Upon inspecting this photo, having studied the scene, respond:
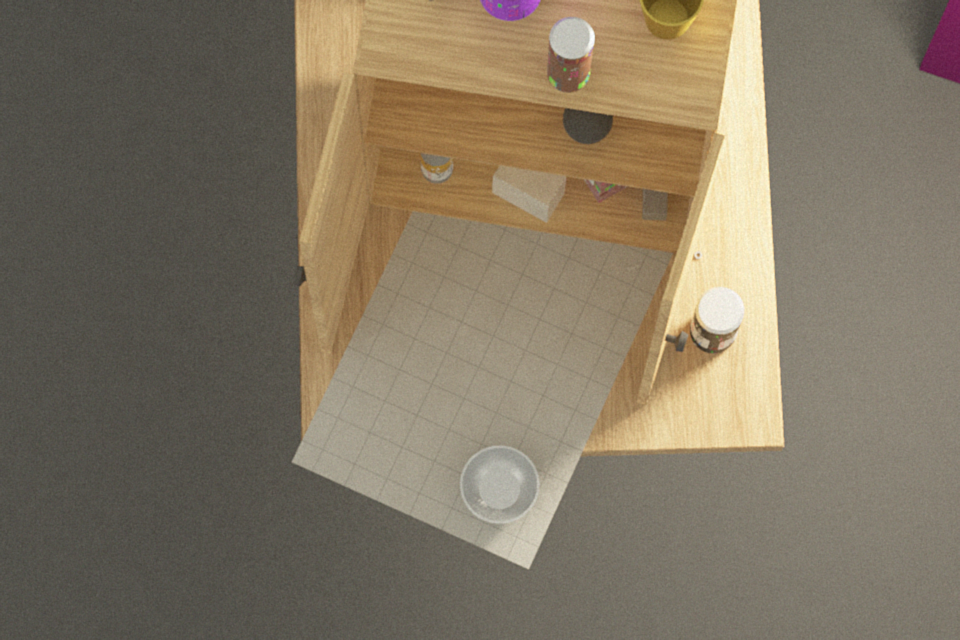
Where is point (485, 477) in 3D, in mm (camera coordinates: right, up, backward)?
(8, -218, -4133)

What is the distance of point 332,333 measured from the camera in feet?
13.583

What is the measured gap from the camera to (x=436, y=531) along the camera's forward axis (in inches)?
194.38

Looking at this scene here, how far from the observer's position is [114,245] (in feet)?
16.594

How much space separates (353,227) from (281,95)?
3.527 ft

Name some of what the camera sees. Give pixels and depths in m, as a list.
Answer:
- bowl [499, 484]: 4.131 m
- block [654, 205]: 4.201 m

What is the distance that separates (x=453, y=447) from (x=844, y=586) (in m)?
1.033

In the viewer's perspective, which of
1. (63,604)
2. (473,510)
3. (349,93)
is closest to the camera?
(349,93)

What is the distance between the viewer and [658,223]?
4.225m

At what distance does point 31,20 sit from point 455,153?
144.5 cm

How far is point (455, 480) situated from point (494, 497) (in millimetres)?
60

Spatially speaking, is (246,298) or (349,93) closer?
(349,93)

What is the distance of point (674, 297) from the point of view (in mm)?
3618

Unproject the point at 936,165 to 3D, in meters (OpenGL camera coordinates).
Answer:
(0.781, 0.264, -5.100)

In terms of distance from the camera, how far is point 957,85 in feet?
16.852

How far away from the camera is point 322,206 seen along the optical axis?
3672 millimetres

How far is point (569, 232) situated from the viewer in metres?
4.221

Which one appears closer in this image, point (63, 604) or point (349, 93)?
point (349, 93)
